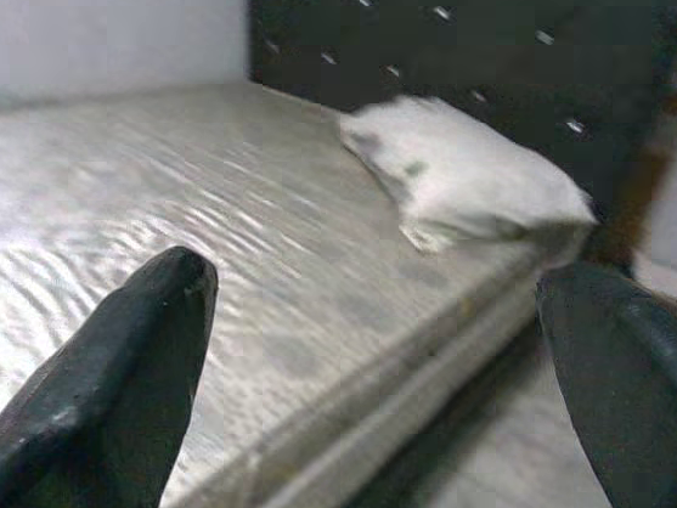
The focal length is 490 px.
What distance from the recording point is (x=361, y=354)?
0.665m

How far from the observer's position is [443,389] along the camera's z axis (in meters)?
0.774

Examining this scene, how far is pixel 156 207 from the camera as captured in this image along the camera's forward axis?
925 millimetres

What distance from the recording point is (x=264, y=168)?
113.4cm

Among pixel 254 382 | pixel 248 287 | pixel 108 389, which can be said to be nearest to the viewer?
pixel 108 389

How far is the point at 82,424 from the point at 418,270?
2.617ft

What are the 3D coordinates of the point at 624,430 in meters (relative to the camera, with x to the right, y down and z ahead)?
(0.043, 0.027, 0.075)

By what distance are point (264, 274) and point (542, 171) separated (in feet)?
1.794

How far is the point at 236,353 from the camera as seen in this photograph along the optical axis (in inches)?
25.03

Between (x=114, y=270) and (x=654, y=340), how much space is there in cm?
77.8

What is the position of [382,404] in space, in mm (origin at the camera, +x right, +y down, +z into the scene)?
(58, 200, 659)

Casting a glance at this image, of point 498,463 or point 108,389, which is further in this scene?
point 498,463

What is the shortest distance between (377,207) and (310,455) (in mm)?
564

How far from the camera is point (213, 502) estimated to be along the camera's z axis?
474 millimetres

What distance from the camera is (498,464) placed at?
0.930m

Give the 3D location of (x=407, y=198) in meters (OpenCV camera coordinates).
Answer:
(0.131, -0.103, 0.939)

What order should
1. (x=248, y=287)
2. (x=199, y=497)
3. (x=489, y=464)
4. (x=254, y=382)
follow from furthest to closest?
(x=489, y=464) → (x=248, y=287) → (x=254, y=382) → (x=199, y=497)

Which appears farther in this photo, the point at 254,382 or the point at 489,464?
the point at 489,464

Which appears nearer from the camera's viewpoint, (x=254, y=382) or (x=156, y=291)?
(x=156, y=291)

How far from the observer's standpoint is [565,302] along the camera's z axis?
3.67 inches

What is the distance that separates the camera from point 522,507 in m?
0.869

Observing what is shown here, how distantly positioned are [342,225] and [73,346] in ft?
2.885

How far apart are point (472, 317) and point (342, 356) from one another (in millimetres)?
261
